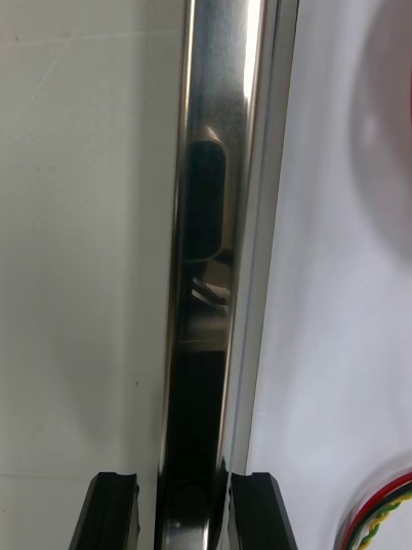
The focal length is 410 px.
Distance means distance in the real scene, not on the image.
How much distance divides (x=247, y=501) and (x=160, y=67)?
94 mm

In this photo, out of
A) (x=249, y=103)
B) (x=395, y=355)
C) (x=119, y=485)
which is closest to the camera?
(x=249, y=103)

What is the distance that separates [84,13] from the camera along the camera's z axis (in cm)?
8.4

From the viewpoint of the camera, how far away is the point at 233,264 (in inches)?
2.72

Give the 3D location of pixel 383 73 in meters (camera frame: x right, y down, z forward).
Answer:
(0.038, -0.043, 0.089)

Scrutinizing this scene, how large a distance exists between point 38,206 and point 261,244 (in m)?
0.05

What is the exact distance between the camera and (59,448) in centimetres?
10.9

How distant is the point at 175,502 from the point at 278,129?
3.20 inches

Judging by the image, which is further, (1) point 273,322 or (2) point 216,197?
(1) point 273,322

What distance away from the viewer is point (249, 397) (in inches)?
4.14

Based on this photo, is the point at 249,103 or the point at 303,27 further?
the point at 303,27

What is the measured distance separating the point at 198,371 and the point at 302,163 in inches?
2.05

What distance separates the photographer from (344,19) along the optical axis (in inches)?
3.39

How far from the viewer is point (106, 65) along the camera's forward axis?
0.284 feet

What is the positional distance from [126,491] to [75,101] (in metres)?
0.09

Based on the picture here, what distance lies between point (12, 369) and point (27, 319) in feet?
0.05

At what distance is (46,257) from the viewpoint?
0.10 metres

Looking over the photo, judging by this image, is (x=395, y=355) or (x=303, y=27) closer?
(x=303, y=27)

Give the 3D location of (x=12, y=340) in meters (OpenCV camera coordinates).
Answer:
(-0.050, 0.017, 0.101)

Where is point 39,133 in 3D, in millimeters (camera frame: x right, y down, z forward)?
(-37, -32, 89)

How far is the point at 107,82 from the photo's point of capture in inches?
3.44

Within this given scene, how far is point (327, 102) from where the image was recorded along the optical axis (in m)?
0.09

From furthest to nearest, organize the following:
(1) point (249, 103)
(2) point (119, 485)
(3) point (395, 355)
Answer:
(3) point (395, 355), (2) point (119, 485), (1) point (249, 103)
